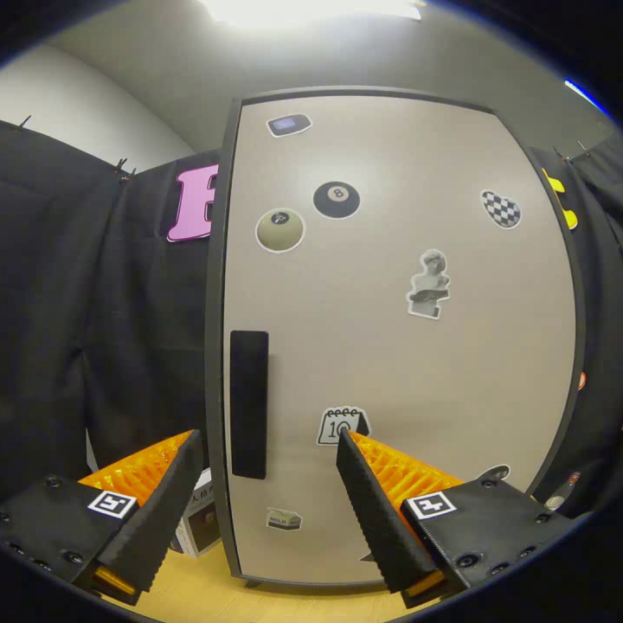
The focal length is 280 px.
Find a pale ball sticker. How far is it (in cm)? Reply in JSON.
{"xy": [280, 230], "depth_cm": 24.1}
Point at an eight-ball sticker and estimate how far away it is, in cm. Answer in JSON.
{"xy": [336, 200], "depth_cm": 23.0}
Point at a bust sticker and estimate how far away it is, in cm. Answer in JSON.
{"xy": [429, 285], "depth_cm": 20.8}
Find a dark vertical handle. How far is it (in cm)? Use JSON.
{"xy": [248, 403], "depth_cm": 22.8}
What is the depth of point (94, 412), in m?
0.85
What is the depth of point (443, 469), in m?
0.20
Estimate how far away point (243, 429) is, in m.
0.23
